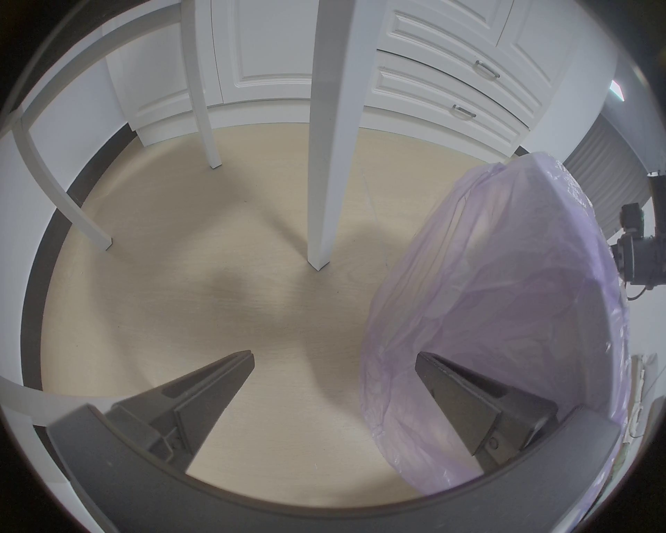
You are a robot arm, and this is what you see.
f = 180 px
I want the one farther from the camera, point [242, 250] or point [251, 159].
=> point [251, 159]
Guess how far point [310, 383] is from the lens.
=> ~0.204m
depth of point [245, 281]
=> ~0.250m
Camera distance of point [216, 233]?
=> ~0.280m
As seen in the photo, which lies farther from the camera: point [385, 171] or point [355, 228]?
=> point [385, 171]
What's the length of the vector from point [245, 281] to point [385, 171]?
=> ~0.410m
